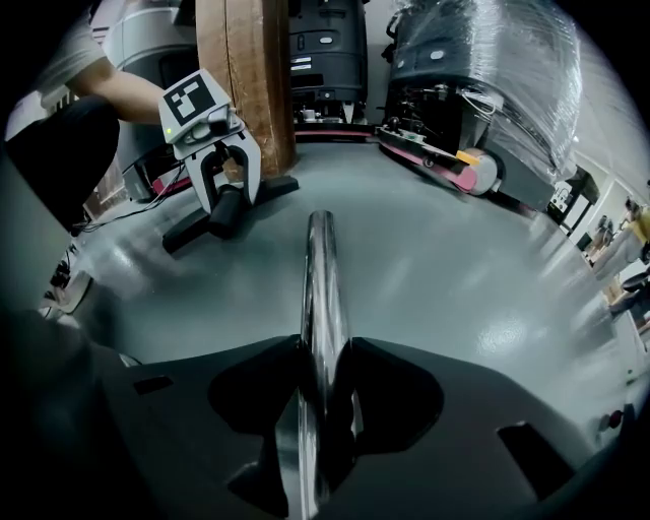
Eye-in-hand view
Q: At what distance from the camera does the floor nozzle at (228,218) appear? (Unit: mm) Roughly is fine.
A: 174
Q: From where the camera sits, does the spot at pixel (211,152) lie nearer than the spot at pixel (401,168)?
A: yes
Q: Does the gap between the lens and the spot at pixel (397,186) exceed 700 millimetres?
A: no
